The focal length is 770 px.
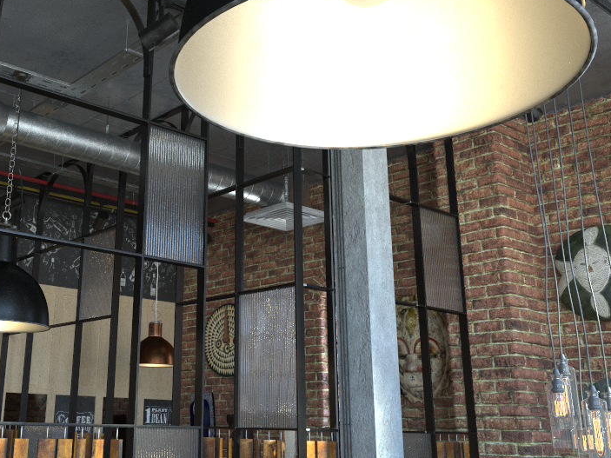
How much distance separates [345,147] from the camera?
1.26 metres

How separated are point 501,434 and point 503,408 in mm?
134

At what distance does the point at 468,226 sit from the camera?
4799 millimetres

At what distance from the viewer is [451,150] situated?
4.96 meters

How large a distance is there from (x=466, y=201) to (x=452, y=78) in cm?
370

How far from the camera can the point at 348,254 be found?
387 cm

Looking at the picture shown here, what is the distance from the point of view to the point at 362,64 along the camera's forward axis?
127cm

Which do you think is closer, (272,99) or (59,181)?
(272,99)

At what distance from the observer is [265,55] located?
122 cm

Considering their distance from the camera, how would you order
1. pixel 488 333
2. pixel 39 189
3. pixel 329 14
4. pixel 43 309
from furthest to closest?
pixel 39 189 > pixel 488 333 > pixel 43 309 > pixel 329 14

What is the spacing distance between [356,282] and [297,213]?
0.44 meters

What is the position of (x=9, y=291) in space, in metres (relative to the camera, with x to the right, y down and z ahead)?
(-1.35, 0.29, 3.40)

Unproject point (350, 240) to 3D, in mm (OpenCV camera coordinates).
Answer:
(220, 54, 3874)

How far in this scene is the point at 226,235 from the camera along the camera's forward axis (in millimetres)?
6955

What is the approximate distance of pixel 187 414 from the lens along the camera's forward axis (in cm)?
690

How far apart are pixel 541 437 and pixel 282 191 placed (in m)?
2.25

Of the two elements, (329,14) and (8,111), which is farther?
(8,111)

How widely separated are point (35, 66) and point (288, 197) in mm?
2107

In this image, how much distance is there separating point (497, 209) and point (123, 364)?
3586 millimetres

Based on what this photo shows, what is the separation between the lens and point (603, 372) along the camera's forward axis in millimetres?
4516

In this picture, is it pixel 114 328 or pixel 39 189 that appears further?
pixel 39 189

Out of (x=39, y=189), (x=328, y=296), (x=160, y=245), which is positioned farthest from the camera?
(x=39, y=189)

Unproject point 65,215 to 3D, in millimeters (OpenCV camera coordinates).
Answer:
(-2082, -113, 6485)
